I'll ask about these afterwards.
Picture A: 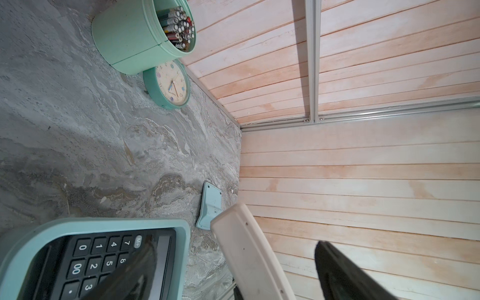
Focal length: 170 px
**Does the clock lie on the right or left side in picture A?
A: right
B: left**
B

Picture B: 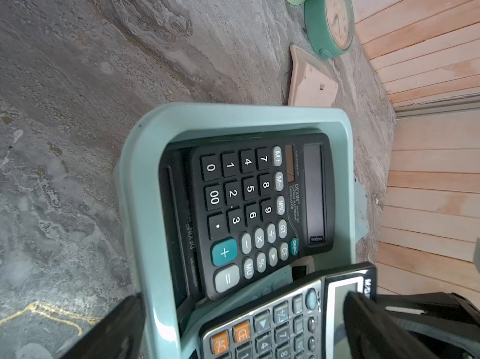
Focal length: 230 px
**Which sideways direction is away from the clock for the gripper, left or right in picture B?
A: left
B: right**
A

